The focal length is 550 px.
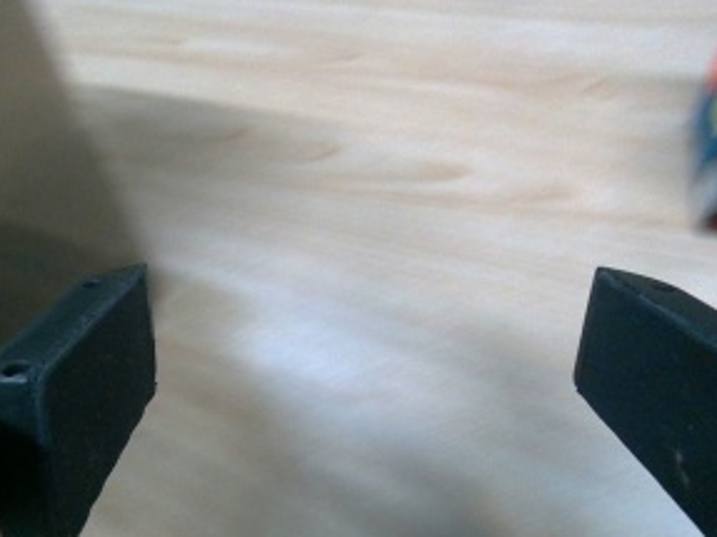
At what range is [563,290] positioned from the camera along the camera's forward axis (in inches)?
6.48

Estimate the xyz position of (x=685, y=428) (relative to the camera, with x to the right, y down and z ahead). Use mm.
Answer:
(44, 22, 77)

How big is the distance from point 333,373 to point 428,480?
3.8 centimetres

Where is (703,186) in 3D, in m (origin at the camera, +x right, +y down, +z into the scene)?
(0.109, -0.026, 0.182)

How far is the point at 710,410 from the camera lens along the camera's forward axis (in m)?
0.073

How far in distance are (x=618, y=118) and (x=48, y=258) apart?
0.712ft

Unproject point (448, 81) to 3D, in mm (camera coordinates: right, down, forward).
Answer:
(37, -79, 234)

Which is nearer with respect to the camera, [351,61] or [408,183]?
[408,183]

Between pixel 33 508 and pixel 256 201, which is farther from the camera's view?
pixel 256 201

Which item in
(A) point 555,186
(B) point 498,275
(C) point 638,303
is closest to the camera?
(C) point 638,303

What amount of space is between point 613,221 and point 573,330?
0.146 feet

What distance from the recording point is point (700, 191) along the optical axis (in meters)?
0.183

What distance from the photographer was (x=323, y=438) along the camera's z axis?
143 mm

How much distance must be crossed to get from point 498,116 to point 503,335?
0.099m

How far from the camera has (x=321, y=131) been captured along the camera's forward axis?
22.1 cm

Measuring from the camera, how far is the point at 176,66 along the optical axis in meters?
0.266

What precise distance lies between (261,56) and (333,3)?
5.6cm

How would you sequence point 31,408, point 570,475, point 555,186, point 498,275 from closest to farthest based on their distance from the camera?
point 31,408, point 570,475, point 498,275, point 555,186

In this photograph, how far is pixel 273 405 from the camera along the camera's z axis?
0.150m

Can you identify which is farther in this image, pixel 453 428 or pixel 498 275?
pixel 498 275

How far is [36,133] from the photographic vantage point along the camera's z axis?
8.54 inches

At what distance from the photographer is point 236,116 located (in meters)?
0.234
